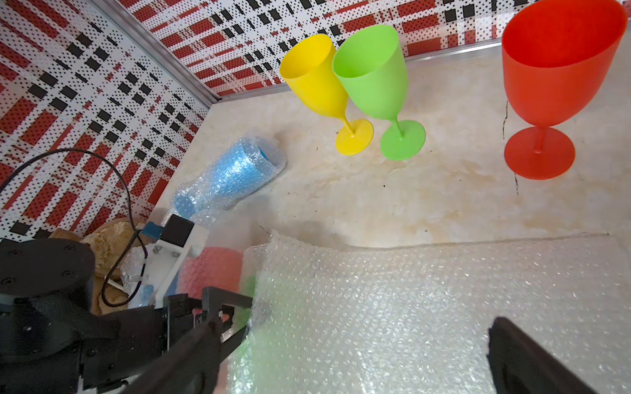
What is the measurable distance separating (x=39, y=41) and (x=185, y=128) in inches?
12.15

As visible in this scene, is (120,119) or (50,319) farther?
(120,119)

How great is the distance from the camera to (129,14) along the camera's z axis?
69.5cm

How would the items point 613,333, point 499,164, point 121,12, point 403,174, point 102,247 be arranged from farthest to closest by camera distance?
1. point 121,12
2. point 102,247
3. point 403,174
4. point 499,164
5. point 613,333

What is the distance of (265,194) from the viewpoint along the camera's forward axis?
551 mm

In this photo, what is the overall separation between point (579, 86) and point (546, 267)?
0.172 metres

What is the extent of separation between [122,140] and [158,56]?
0.219 m

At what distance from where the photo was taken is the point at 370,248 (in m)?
0.386

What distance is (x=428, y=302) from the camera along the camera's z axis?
0.312 m

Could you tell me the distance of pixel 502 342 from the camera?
8.2 cm

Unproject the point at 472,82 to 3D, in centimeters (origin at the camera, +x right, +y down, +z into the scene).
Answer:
(25.7, -17.5, 41.7)

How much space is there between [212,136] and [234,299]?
552 mm

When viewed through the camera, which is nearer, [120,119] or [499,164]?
[499,164]

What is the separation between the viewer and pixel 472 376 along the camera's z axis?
0.261 metres

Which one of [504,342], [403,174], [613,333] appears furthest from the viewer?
[403,174]

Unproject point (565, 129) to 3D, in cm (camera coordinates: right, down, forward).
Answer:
(31.9, -8.1, 31.3)

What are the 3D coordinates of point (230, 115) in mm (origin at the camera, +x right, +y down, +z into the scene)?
(-220, -206, 769)

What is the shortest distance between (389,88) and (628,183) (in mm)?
277

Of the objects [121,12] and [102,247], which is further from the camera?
[121,12]

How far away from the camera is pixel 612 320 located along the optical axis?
0.737 ft

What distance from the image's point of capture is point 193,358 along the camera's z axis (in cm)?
8.9

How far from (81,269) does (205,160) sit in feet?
1.689

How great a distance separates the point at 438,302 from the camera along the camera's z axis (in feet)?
1.004
